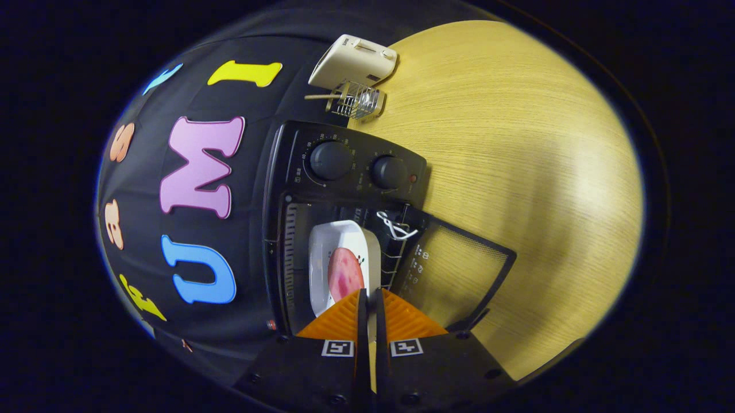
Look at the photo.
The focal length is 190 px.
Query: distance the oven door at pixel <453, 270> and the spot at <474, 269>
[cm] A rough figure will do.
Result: 3 centimeters
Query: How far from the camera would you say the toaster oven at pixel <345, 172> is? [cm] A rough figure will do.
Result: 15 centimeters
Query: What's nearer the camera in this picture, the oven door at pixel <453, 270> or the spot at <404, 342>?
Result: The spot at <404, 342>
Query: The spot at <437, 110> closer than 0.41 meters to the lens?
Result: Yep
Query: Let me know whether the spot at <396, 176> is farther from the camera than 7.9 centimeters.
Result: Yep
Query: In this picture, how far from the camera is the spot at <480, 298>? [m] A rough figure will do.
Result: 0.17 meters
